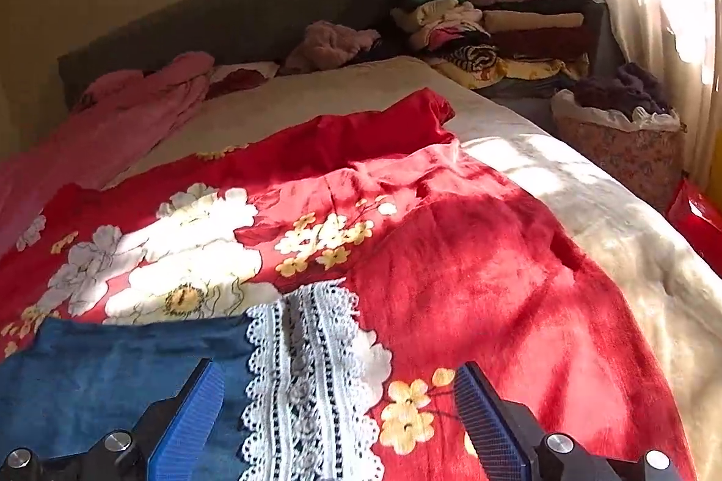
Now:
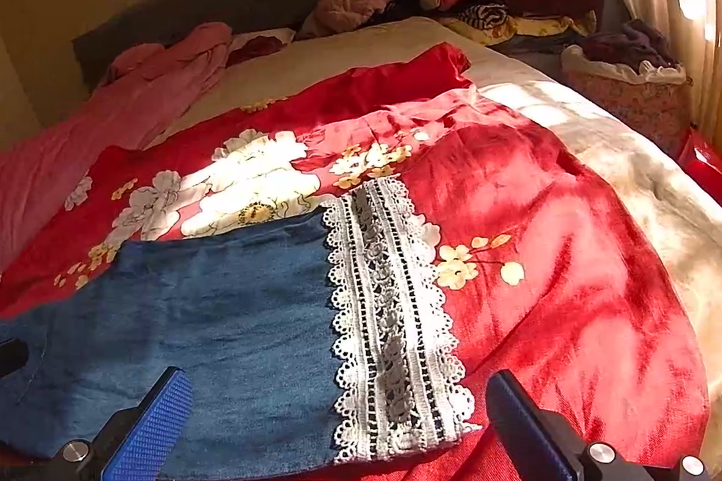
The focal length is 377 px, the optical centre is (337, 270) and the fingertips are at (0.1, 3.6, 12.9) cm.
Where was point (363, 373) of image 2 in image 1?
out of view
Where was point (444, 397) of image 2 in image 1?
out of view
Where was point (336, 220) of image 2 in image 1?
[263, 336]
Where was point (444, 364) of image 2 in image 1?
out of view
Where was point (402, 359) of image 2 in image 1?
out of view
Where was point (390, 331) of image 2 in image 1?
out of view
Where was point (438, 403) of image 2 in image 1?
out of view
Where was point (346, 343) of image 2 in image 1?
out of view
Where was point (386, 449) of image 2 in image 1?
out of view
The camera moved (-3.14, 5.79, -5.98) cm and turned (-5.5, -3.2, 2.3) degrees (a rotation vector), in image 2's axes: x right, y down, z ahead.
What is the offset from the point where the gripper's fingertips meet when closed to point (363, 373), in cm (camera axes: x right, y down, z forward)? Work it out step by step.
Match in image 1: out of view, so can't triangulate
Depth by eye: about 19.9 cm
Right of the camera: about 1.4 cm
Down from the camera: about 5.6 cm
From the fingertips = (right, down, depth) - fingertips = (1.4, 5.6, 19.9) - (0.1, 3.6, 12.9) = (1.3, 2.0, 7.0) cm
Between the fingers? no
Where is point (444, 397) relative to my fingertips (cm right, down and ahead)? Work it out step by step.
Match in image 1: out of view, so can't triangulate
Depth by eye: about 15.9 cm
Right of the camera: about 4.8 cm
Down from the camera: about 5.7 cm
From the fingertips = (right, down, depth) - fingertips = (4.8, 5.7, 15.9) - (0.1, 3.6, 12.9) = (4.7, 2.1, 3.0) cm
Between the fingers? no
